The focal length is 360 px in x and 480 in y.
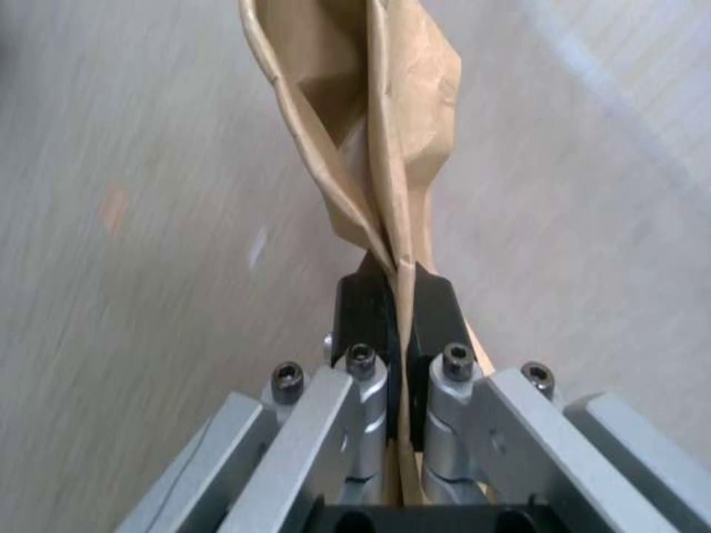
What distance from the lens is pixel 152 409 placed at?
198mm

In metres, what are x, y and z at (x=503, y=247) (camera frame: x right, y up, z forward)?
(0.125, 0.011, 0.304)

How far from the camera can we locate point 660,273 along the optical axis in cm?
28.1

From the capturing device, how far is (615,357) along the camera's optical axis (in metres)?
0.304

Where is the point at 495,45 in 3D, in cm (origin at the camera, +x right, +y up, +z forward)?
(10.7, 12.5, 27.2)

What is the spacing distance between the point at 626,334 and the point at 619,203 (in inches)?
3.52

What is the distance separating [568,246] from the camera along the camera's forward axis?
0.312 m

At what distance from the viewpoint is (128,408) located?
0.196m

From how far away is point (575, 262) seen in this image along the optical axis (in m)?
0.311

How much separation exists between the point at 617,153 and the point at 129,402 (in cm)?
36.6

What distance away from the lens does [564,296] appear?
304 millimetres

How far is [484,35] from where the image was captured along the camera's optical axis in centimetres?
26.2

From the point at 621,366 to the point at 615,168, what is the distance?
128 millimetres

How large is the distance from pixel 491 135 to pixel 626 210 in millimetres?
113

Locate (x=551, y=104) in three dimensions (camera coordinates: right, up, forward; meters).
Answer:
(0.149, 0.092, 0.271)

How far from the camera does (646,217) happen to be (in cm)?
27.2

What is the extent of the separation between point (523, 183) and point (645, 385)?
16.5cm
